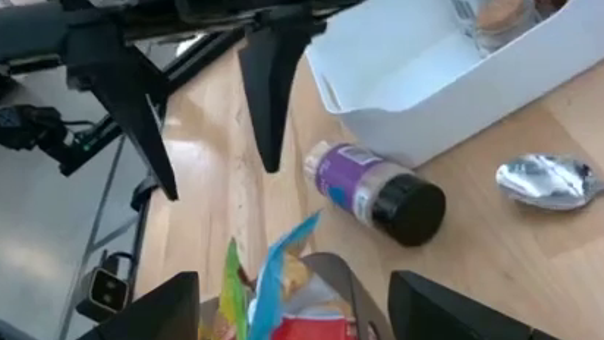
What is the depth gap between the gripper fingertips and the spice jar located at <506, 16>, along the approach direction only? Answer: The spice jar located at <506, 16> is 0.228 metres ahead.
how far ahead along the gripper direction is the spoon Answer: Still 0.156 metres.
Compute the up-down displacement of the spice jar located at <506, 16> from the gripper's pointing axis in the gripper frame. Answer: I'd say 0.065 metres up.
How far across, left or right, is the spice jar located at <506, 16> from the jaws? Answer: Just about 0.155 metres right.
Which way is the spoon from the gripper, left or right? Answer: For the spoon, it's right.
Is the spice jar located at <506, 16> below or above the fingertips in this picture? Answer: In the picture, the spice jar located at <506, 16> is above the fingertips.
